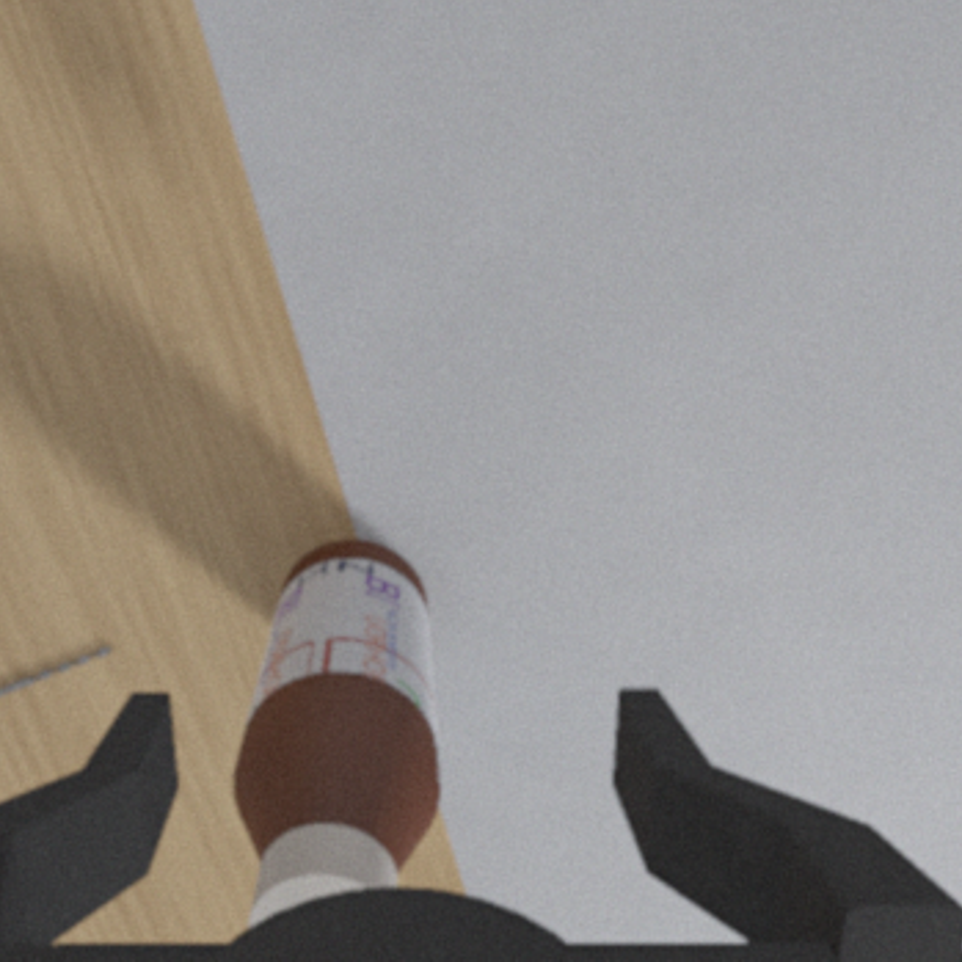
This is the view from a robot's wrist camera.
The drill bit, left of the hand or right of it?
Looks like left.
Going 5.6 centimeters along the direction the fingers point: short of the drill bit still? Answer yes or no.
yes
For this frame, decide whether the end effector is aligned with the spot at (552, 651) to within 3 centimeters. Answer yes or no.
no
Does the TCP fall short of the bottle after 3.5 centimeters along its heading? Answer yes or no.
no
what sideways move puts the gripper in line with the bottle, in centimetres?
About 1.2 centimeters left, I think.
